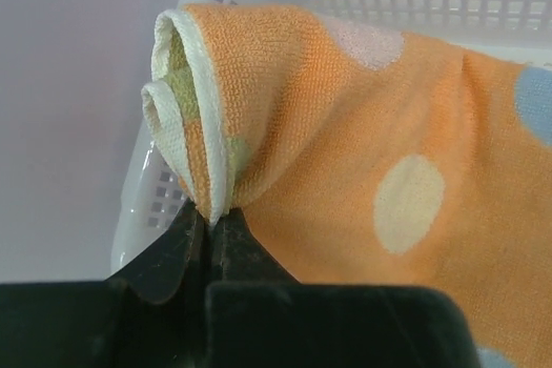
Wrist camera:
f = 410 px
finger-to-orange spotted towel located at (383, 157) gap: 71 mm
